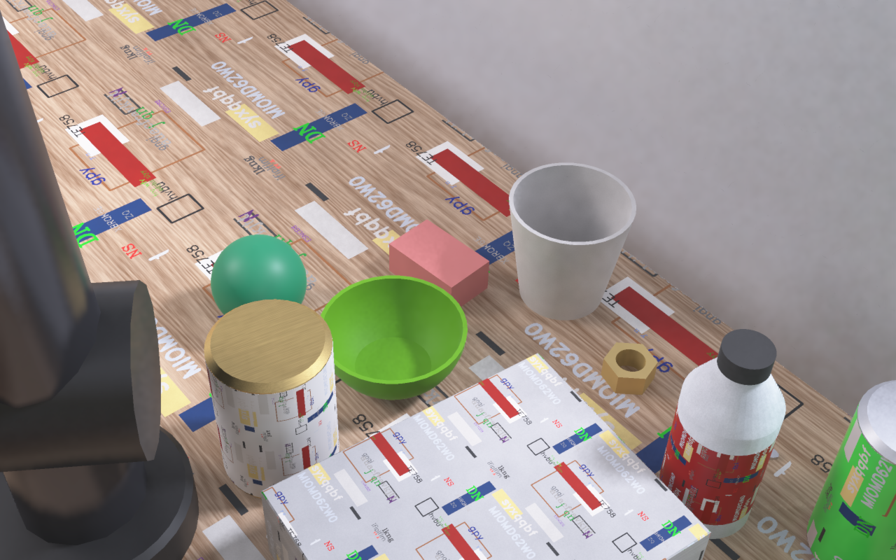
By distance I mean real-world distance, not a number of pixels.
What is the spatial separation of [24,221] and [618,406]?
43.5cm

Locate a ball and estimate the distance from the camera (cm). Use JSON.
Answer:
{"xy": [257, 273], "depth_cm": 77.6}

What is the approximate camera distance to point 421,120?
1007 mm

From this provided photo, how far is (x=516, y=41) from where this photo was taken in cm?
108.3

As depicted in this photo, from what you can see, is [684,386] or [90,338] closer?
[90,338]

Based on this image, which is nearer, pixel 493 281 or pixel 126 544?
pixel 126 544

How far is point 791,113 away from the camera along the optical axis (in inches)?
33.93

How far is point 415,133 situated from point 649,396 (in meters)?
0.336

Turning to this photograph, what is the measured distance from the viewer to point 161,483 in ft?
2.238

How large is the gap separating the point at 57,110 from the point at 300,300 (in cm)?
35.0

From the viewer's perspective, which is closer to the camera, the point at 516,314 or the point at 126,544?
the point at 126,544

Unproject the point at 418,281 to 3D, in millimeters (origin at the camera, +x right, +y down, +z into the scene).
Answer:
(-20, 1, 800)

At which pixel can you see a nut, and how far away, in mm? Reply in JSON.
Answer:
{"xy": [631, 359], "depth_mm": 801}

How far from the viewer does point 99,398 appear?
0.564 m

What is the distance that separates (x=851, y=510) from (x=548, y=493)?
170 mm

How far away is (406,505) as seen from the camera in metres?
0.643

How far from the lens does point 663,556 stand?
0.624 metres

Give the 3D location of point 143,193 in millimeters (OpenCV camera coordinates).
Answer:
(-245, -70, 926)

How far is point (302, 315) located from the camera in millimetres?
680
